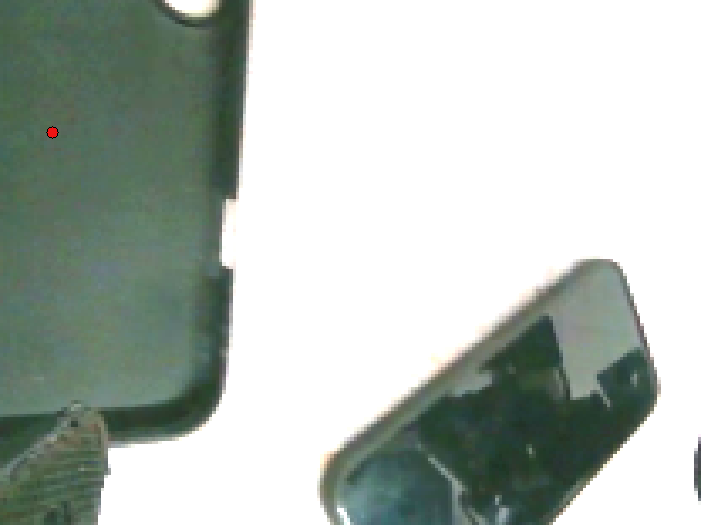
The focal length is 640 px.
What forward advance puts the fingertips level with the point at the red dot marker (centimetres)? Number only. 6.8
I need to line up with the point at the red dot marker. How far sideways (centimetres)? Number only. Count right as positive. -7.9
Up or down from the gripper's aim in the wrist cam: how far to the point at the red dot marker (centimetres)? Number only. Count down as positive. -2.3
